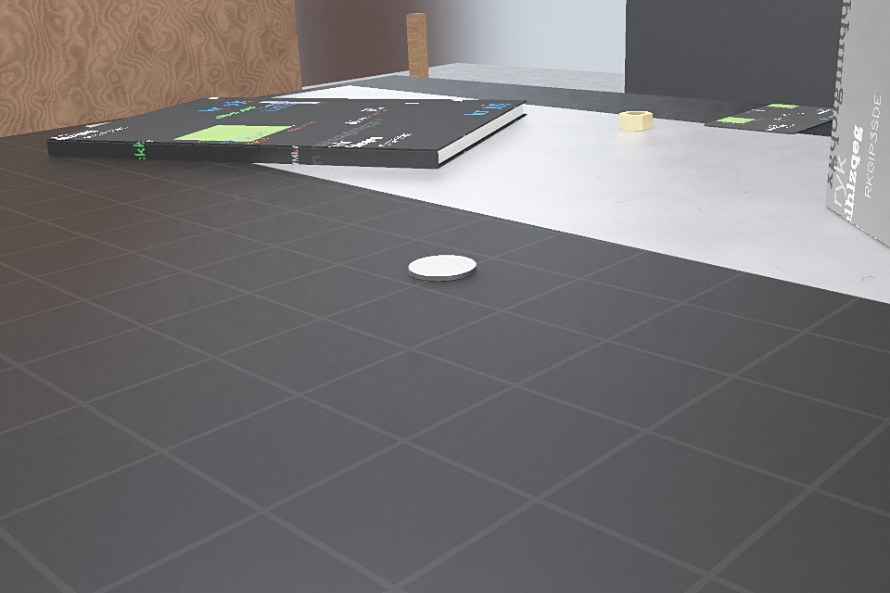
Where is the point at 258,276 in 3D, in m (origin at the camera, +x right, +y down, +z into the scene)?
(-0.062, -0.007, 0.330)

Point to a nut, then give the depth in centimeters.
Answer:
[635,120], 54.9 centimeters

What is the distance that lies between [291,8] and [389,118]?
16.58 inches

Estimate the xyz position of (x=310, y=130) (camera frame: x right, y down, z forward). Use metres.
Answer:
(-0.074, -0.092, 0.544)

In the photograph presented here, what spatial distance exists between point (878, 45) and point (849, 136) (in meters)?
0.037

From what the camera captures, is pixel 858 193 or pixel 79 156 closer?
pixel 858 193

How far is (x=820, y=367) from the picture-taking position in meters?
0.242

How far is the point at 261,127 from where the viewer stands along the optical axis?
1.838 feet

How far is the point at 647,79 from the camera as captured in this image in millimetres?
1094

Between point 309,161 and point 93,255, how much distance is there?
0.523 ft

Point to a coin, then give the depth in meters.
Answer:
[442,268], 0.323 meters

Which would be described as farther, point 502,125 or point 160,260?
point 502,125

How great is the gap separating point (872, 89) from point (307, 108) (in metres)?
0.371

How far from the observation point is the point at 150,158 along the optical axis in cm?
53.3

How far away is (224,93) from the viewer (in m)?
0.907

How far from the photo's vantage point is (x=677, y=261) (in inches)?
12.82

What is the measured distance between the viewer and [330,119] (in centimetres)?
57.5

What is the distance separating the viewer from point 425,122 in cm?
55.1

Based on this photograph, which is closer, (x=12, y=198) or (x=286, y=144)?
(x=12, y=198)
